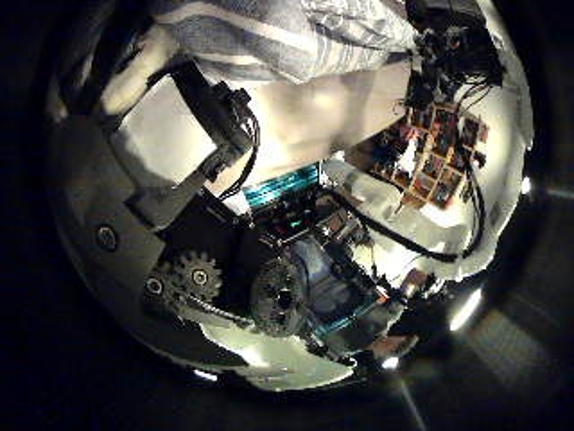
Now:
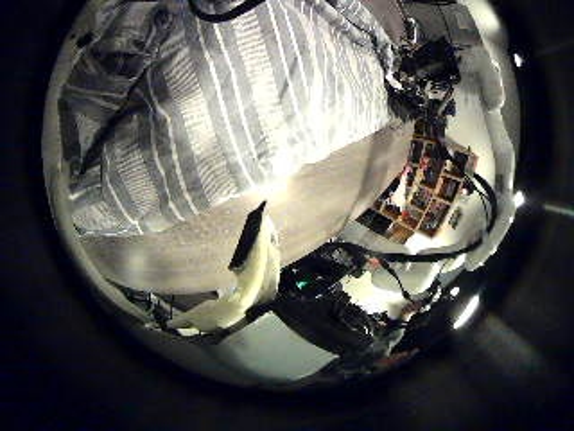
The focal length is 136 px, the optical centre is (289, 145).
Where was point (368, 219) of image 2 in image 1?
hidden
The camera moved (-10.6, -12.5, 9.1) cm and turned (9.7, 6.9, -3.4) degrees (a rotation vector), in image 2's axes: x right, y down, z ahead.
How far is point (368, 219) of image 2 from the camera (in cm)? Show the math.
Same point in image 1: hidden, so can't triangulate
Estimated depth ≈ 183.1 cm
